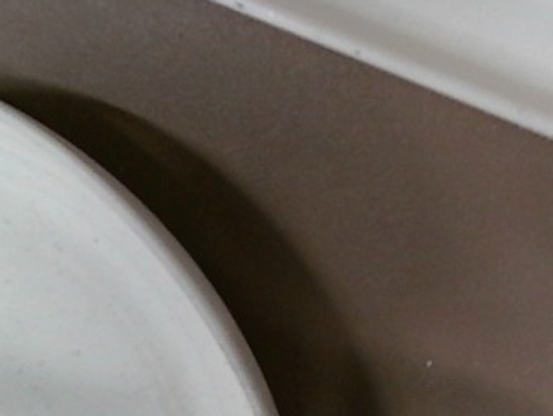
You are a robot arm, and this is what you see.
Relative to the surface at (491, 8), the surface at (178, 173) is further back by 4 cm.
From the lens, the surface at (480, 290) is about 14 cm away.
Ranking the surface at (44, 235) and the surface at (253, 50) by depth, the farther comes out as the surface at (44, 235).
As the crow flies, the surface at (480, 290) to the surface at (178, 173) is 7 cm.
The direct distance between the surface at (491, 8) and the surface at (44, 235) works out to 11 cm.
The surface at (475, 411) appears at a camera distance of 15 cm.
